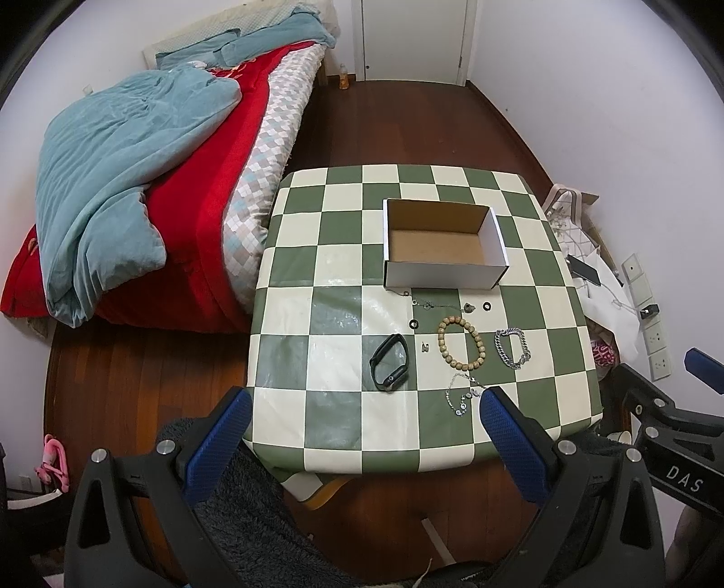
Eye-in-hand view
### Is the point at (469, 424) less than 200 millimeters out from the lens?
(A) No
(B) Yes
(A)

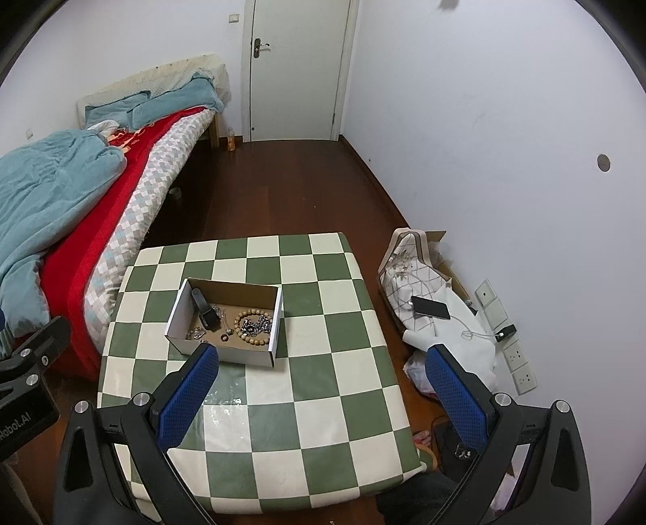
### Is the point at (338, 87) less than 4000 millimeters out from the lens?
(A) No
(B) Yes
(B)

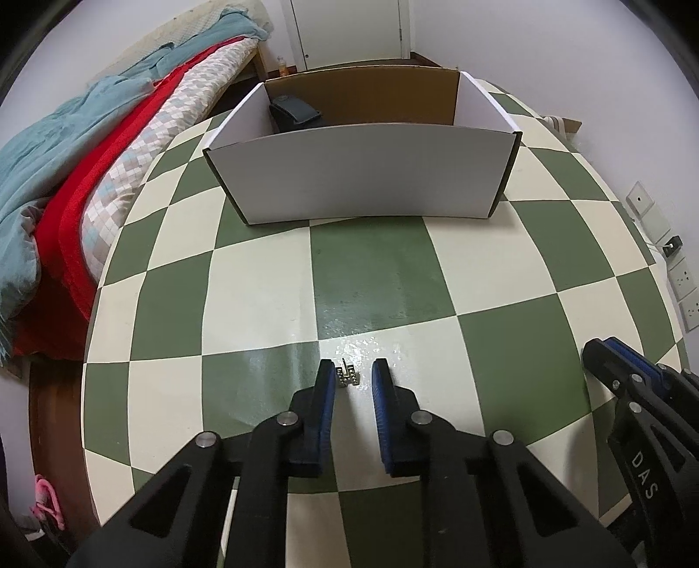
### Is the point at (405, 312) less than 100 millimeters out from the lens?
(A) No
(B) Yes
(A)

